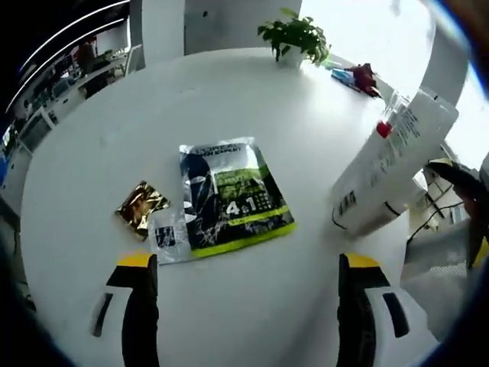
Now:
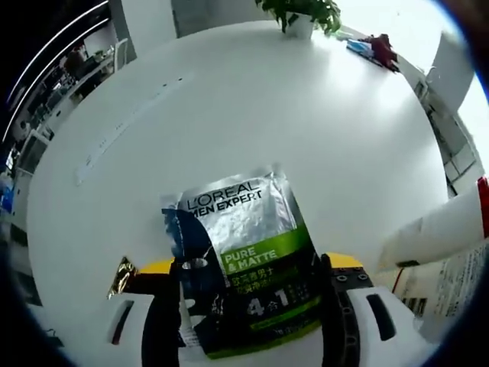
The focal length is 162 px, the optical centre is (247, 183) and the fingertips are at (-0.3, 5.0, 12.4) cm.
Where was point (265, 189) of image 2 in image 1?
[244, 147]
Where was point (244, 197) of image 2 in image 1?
[231, 150]
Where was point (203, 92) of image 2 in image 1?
[208, 99]
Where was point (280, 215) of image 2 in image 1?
[251, 159]
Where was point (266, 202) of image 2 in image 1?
[244, 152]
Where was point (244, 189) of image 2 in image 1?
[231, 146]
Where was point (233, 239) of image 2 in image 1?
[223, 167]
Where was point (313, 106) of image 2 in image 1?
[295, 120]
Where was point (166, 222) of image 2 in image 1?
[181, 158]
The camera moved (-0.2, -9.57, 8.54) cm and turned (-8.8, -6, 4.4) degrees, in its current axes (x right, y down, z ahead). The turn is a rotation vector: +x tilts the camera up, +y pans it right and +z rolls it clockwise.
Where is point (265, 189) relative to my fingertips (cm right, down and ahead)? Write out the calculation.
In image 1: (244, 147)
Lens distortion: small
Without the rotation = (244, 147) rotated by (8.8, 6, -4.4) degrees = (257, 119)
Parallax in y = 119 - 189 = -70 px
Pixels from centre = 119 - 183 = -64 px
Depth = (focal length × move down - pixels from centre × move ahead) / parallax = (162 × (-9.57) - (-64) × 8.54) / (-70) = (-1550.34 - (-546.56)) / (-70) = -1003.78 / (-70) = 14.3 cm
Right of the camera = (x - centre x) × depth / focal length = (265 - 247) × 14.3 / 162 = 1.6 cm
Down from the camera = (y - centre y) × depth / focal length = (189 - 183) × 14.3 / 162 = 0.5 cm
Offset = (right, down, depth) - fingertips = (1.6, 0.5, 14.3) - (-0.3, 5.0, 12.4) = (1.9, -4.5, 1.9) cm
Between the fingers? no
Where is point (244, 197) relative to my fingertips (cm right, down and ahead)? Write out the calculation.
In image 1: (231, 150)
Lens distortion: small
Without the rotation = (231, 150) rotated by (8.8, 6, -4.4) degrees = (244, 124)
Parallax in y = 124 - 197 = -73 px
Pixels from centre = 124 - 183 = -59 px
Depth = (focal length × move down - pixels from centre × move ahead) / parallax = (162 × (-9.57) - (-59) × 8.54) / (-73) = (-1550.34 - (-503.86)) / (-73) = -1046.48 / (-73) = 14.3 cm
Right of the camera = (x - centre x) × depth / focal length = (244 - 247) × 14.3 / 162 = -0.3 cm
Down from the camera = (y - centre y) × depth / focal length = (197 - 183) × 14.3 / 162 = 1.2 cm
Offset = (right, down, depth) - fingertips = (-0.3, 1.2, 14.3) - (-0.3, 5.0, 12.4) = (0.0, -3.8, 1.9) cm
Between the fingers? no
